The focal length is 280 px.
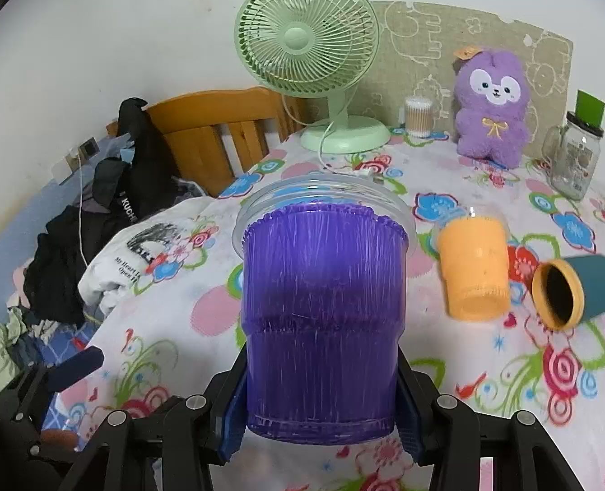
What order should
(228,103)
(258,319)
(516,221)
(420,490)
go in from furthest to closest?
(228,103)
(516,221)
(420,490)
(258,319)

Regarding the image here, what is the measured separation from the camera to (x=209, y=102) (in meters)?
0.67

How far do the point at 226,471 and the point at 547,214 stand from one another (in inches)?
19.00

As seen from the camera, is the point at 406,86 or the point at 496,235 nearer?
the point at 496,235

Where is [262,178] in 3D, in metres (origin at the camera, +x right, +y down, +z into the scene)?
(-0.067, -0.110, 0.446)

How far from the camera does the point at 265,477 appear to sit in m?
0.14

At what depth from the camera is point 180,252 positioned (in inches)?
13.50

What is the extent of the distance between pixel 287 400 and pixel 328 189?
0.213ft

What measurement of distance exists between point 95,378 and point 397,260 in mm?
328

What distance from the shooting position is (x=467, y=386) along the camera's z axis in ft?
0.53

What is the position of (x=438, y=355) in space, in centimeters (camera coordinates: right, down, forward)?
(10.7, 8.5, 18.8)

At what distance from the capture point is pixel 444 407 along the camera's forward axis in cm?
6.4

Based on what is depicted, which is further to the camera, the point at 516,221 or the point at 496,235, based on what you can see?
the point at 516,221

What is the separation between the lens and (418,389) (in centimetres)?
7.4

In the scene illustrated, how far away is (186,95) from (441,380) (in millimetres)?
881

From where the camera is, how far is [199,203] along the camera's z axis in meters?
0.68

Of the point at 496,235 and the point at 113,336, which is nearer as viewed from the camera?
the point at 496,235

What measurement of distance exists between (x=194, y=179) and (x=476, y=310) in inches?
38.33

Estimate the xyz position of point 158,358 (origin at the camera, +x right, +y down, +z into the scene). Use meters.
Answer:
(-0.144, 0.106, 0.230)

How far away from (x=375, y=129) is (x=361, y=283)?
49.0 centimetres

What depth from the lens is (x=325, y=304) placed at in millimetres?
74

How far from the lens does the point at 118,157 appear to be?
831 mm

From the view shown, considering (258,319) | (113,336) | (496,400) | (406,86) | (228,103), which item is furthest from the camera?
(228,103)
